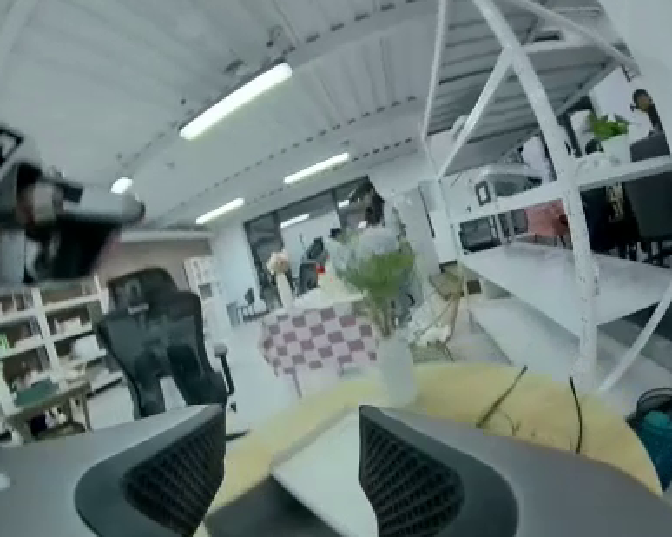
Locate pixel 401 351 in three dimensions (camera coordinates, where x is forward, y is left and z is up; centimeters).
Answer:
(44.1, -11.5, -14.2)

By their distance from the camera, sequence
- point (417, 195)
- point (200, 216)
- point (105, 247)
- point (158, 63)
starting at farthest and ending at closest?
point (417, 195), point (200, 216), point (158, 63), point (105, 247)

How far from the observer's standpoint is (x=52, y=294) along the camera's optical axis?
2561 millimetres

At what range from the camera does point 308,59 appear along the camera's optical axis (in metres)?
1.965

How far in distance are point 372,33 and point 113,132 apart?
2669mm

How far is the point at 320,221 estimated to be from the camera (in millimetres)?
4604

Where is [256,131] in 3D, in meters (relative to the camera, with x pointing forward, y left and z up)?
(3.128, 1.005, 1.832)

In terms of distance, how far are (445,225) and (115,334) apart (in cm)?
524.1

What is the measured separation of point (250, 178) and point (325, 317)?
3.707m

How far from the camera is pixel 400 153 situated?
4870mm

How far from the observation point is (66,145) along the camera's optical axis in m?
1.676

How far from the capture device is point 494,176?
4.829 feet

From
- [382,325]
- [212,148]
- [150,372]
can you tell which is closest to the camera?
[382,325]

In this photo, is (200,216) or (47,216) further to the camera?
(200,216)

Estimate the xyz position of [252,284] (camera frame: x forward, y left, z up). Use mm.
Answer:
(4588, 1509, -288)

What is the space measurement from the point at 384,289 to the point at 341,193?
4.368 meters

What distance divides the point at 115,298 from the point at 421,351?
1.446 meters

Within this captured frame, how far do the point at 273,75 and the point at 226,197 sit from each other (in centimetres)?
294.3

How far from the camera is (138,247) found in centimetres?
396.0

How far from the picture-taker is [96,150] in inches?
79.37

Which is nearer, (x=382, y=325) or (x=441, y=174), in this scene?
(x=382, y=325)

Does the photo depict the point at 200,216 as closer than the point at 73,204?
No

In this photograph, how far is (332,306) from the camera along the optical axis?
133.2cm
